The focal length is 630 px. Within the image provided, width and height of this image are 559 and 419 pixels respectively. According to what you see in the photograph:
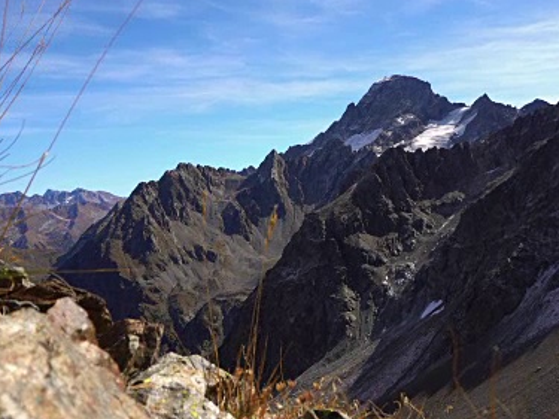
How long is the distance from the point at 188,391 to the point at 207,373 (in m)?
0.99

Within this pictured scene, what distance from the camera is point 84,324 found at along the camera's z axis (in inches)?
175

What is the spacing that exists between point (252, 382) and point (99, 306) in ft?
6.72

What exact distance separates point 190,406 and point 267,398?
34.2 inches

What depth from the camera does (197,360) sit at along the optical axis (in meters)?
6.18

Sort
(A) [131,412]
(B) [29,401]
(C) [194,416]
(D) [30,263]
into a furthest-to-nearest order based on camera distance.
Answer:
(D) [30,263] > (C) [194,416] > (A) [131,412] > (B) [29,401]

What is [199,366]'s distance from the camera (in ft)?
19.8

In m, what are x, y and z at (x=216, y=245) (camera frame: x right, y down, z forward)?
(-0.55, 0.31, 5.62)

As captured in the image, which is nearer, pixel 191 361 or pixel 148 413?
pixel 148 413

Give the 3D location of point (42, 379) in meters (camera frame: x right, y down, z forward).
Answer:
(-1.06, 0.77, 2.94)

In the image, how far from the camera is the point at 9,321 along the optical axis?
3254 mm

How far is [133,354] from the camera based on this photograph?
5.89 metres

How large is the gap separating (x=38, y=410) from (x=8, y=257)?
143 inches

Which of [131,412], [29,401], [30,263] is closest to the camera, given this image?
[29,401]

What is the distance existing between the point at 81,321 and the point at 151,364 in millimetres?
1830

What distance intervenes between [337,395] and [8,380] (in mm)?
4514

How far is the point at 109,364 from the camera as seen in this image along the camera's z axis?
4.32 metres

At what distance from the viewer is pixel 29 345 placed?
3.07 metres

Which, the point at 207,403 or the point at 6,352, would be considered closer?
the point at 6,352

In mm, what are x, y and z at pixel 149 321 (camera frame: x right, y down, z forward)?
(-1326, 1149, 6611)

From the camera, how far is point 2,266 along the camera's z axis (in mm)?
5273

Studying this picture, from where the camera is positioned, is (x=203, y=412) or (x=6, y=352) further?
(x=203, y=412)

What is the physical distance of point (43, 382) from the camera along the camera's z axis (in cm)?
293
